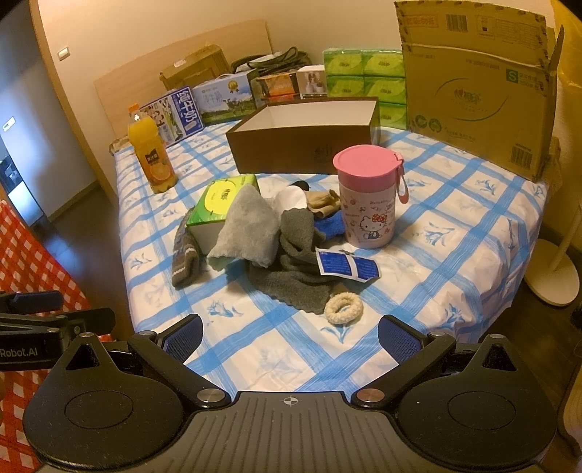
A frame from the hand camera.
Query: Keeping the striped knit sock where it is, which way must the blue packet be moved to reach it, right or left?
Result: left
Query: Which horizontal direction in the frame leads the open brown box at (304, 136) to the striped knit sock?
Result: left
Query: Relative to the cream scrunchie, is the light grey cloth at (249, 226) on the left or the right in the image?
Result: left
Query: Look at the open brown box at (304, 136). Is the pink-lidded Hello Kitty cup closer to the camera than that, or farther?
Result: closer
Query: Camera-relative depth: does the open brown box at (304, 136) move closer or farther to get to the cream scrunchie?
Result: closer
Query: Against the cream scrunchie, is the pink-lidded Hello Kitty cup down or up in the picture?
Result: up
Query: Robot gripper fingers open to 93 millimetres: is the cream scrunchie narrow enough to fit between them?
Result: yes
